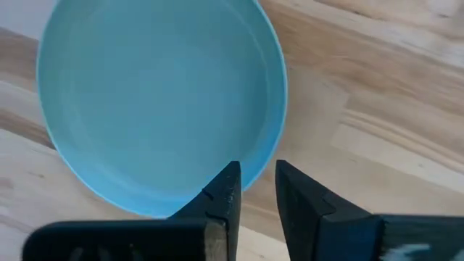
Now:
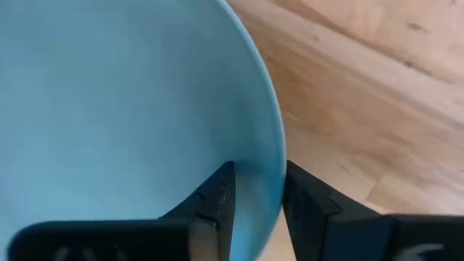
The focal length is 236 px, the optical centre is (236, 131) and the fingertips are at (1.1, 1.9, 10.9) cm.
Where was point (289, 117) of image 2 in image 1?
[288, 57]
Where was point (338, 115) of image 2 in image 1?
[318, 51]
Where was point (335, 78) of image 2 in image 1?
[312, 27]
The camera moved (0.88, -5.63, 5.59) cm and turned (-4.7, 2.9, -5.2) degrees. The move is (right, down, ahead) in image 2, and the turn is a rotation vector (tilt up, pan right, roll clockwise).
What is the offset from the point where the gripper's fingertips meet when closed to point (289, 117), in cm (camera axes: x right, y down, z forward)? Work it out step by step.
Match in image 1: (288, 57)
Lens distortion: small
Corrected for the turn = (288, 57) rotated by (4.7, -2.9, 5.2) degrees = (284, 41)
Disparity in y = 41 - 117 = -76 px
Pixels from centre = 41 - 131 = -90 px
Depth = (focal length * move down - pixels from centre * move ahead) / disparity = (236 * (-5.63) - (-90) * 5.59) / (-76) = (-1328.68 - (-503.1)) / (-76) = -825.58 / (-76) = 10.9 cm
Right of the camera = (x - centre x) * depth / focal length = (289 - 236) * 10.9 / 236 = 2.4 cm
Down from the camera = (y - centre y) * depth / focal length = (117 - 131) * 10.9 / 236 = -0.6 cm
Offset = (right, down, depth) - fingertips = (2.4, -0.6, 10.9) - (1.1, 1.9, 10.9) = (1.3, -2.5, 0.0) cm
Would the fingertips close on that exact spot? no
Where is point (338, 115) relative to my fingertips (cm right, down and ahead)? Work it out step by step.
Match in image 1: (318, 51)
Lens distortion: small
Corrected for the turn = (318, 51) rotated by (4.7, -2.9, 5.2) degrees = (315, 38)
Disparity in y = 38 - 115 = -77 px
Pixels from centre = 38 - 131 = -93 px
Depth = (focal length * move down - pixels from centre * move ahead) / disparity = (236 * (-5.63) - (-93) * 5.59) / (-77) = (-1328.68 - (-519.87)) / (-77) = -808.81 / (-77) = 10.5 cm
Right of the camera = (x - centre x) * depth / focal length = (338 - 236) * 10.5 / 236 = 4.5 cm
Down from the camera = (y - centre y) * depth / focal length = (115 - 131) * 10.5 / 236 = -0.7 cm
Offset = (right, down, depth) - fingertips = (4.5, -0.7, 10.5) - (1.1, 1.9, 10.9) = (3.4, -2.6, -0.4) cm
Would the fingertips close on that exact spot? no
